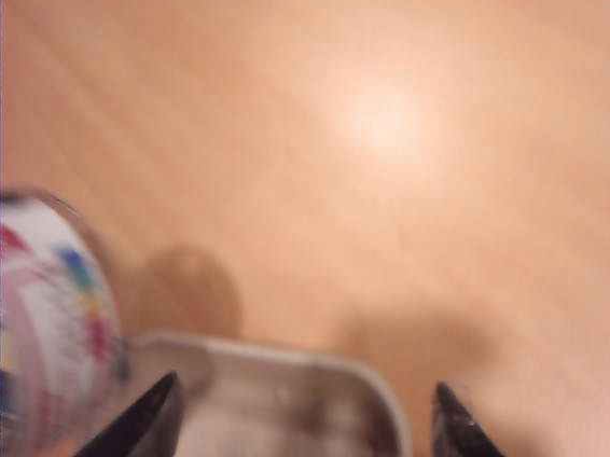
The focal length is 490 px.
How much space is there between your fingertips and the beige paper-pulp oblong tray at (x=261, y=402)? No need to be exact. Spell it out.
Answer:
Twenty centimetres
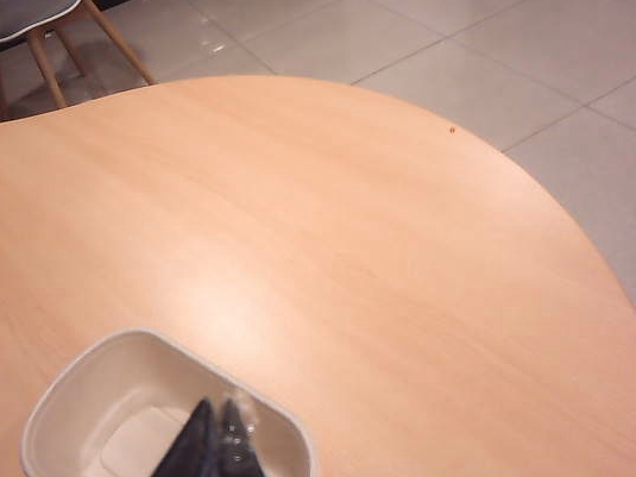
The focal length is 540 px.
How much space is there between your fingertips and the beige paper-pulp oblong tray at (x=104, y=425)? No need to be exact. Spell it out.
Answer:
Thirty-four centimetres
